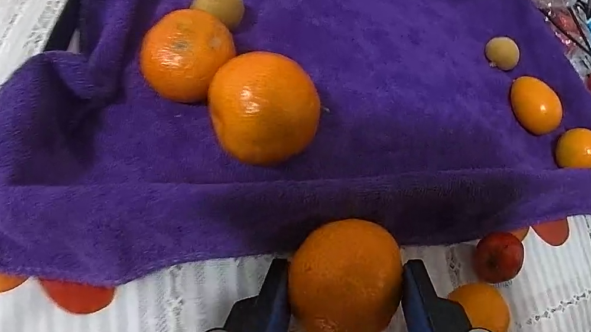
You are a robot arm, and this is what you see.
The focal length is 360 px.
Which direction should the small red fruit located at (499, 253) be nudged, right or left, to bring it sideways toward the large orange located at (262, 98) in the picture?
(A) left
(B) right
A
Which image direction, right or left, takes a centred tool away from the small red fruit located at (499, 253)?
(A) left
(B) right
A
